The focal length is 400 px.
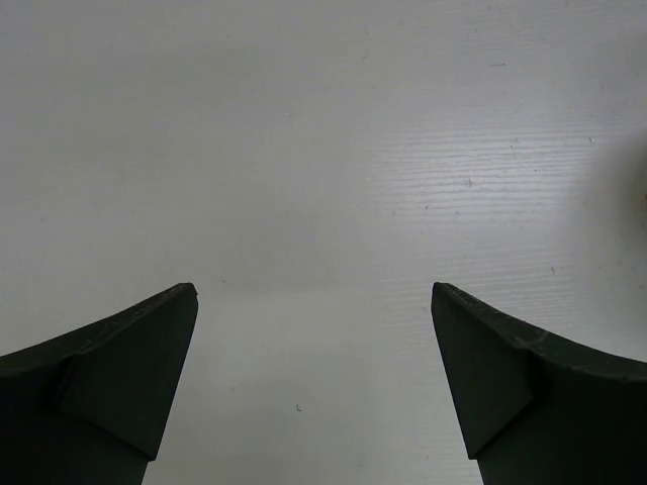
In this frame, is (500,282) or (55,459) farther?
(500,282)

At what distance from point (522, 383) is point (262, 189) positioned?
0.224m

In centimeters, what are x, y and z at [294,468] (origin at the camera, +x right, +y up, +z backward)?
(-2.1, -14.4, -25.7)

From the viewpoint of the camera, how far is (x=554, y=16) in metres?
0.277

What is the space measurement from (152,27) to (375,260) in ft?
0.787

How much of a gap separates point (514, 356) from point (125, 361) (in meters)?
0.093

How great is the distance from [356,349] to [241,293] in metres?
0.086

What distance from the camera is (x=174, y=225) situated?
278mm

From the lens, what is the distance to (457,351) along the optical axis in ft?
0.398

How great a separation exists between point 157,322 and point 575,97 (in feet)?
0.980

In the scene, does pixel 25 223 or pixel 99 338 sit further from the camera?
pixel 25 223

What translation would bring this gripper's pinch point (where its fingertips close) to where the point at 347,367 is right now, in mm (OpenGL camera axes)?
(20, -63, -112)

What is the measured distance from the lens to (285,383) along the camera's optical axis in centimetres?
26.3

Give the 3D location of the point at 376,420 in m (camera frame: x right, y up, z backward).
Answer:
(0.033, -0.113, -0.257)

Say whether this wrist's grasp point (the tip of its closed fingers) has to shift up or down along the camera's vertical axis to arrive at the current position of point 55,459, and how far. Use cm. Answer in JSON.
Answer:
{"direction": "down", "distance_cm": 2.4}

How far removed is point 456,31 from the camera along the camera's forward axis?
0.918 feet

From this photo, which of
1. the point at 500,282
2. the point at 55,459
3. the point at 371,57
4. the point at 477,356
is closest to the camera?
the point at 55,459

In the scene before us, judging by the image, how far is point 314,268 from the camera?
10.60 inches

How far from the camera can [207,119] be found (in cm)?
28.4

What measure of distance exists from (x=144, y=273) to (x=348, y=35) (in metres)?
0.223

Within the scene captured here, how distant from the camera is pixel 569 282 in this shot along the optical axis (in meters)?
0.259

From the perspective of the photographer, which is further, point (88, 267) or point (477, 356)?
point (88, 267)

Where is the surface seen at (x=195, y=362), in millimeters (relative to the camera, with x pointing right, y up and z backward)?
(-89, -78, -268)

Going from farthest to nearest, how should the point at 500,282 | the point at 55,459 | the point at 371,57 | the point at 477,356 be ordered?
the point at 371,57
the point at 500,282
the point at 477,356
the point at 55,459

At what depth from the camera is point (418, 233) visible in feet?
0.878

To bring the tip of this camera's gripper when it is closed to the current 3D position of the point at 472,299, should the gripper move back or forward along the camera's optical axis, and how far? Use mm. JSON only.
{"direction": "back", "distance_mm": 28}

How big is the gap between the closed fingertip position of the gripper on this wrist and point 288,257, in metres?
0.124
